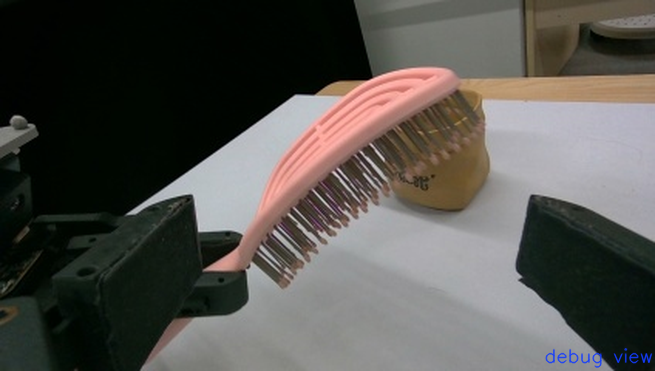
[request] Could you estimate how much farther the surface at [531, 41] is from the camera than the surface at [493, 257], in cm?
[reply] 99.9 cm
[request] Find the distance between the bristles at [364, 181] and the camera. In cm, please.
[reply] 13.4 cm
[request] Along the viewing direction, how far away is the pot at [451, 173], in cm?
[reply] 24.6 cm
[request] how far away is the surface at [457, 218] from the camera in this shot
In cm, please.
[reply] 26.2 cm
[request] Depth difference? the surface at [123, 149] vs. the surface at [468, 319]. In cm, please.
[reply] 89.9 cm
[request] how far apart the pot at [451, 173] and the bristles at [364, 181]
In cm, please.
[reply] 13.5 cm
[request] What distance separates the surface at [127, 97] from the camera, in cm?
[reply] 107.7 cm
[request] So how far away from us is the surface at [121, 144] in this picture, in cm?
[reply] 109.1 cm
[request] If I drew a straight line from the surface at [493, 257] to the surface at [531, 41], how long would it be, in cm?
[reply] 132.1 cm
